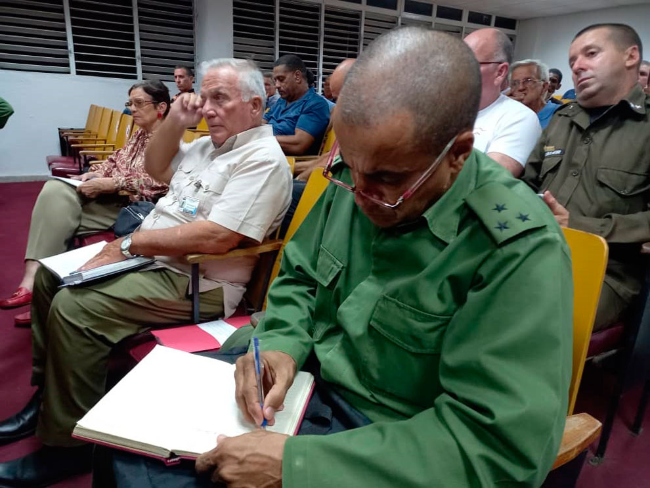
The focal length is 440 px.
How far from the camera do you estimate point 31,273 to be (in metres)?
2.43

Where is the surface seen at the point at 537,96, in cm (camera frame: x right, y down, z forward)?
(165, -115, 340)

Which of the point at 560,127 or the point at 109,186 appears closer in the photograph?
the point at 560,127

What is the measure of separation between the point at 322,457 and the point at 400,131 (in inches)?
19.6

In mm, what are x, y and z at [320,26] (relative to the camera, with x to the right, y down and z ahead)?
(-76, -3854, 7758)

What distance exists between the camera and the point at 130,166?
8.93ft

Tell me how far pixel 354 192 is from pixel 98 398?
1.29 meters

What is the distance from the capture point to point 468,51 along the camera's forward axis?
69cm

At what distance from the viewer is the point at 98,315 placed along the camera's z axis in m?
1.48

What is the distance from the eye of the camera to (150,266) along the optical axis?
5.34ft

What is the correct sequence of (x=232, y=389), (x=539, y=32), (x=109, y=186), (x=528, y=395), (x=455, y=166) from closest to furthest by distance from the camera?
(x=528, y=395) < (x=455, y=166) < (x=232, y=389) < (x=109, y=186) < (x=539, y=32)

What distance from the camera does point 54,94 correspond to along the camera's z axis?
6180 millimetres

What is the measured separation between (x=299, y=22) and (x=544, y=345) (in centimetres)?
807

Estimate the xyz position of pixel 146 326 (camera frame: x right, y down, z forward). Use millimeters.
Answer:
(-651, 302, 1597)

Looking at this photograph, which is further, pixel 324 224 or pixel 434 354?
pixel 324 224

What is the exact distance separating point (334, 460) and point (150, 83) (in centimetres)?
284

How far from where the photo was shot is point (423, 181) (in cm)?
70

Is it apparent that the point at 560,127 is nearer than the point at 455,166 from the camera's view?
No

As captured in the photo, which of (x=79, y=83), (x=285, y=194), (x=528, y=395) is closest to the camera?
(x=528, y=395)

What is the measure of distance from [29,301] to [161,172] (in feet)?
3.46

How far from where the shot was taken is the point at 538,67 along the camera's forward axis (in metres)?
3.34

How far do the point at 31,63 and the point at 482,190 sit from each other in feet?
23.8

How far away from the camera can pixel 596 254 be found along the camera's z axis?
0.98 metres
